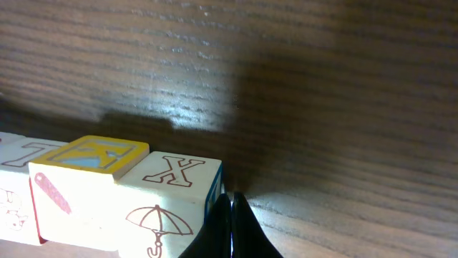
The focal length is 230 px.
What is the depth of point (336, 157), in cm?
9.1
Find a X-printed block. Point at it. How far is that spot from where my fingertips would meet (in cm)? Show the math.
Where the fingertips would meet: at (226, 213), depth ≈ 9.5 cm
X-printed block: at (169, 189), depth ≈ 7.6 cm
Ahead = object depth − fingertip depth = 7.6 − 9.5 = -1.9 cm
Right of the fingertips ≈ -1.9 cm
Down from the fingertips ≈ -1.5 cm
Distance = √(ahead² + right² + down²) = √((-1.9)² + (-1.9)² + (-1.5)²) = 3.1 cm
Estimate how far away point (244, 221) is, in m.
0.069
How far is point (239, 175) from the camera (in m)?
0.098
